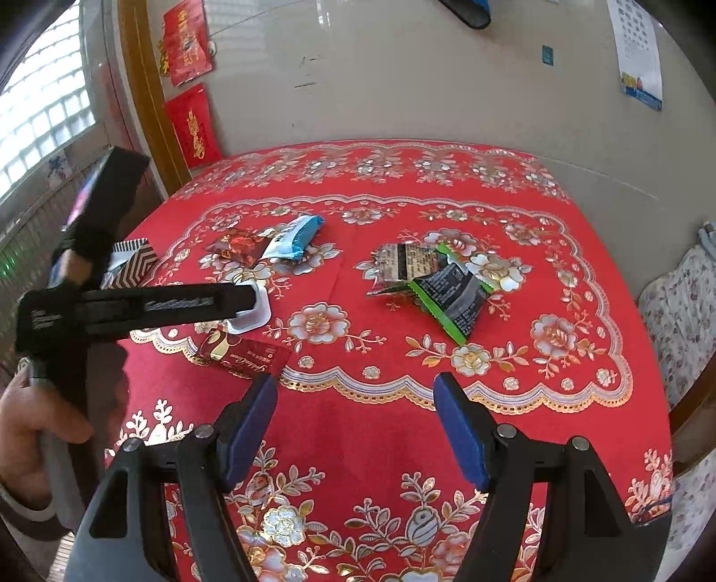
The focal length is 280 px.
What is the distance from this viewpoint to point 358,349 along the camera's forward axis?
0.205 meters

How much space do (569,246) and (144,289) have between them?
15.50 inches

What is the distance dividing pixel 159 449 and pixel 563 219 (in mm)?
457

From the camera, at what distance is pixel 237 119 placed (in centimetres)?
56.9

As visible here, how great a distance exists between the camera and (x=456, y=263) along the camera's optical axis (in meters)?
0.194

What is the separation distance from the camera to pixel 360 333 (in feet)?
0.704

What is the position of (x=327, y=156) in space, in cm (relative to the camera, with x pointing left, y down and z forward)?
(5.7, -29.8, 50.4)

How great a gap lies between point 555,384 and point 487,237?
0.180 m

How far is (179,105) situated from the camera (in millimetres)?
528

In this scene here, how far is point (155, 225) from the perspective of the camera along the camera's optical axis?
0.421m

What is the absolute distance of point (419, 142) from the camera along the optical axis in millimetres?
520

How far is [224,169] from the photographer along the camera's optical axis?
560mm

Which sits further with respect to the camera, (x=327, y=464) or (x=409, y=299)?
(x=409, y=299)

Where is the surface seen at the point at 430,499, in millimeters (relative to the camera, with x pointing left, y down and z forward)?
(-44, 116, 127)

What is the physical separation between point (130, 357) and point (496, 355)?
1.136 feet

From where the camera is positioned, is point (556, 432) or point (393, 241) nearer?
point (556, 432)

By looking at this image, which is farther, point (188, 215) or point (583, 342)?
point (188, 215)
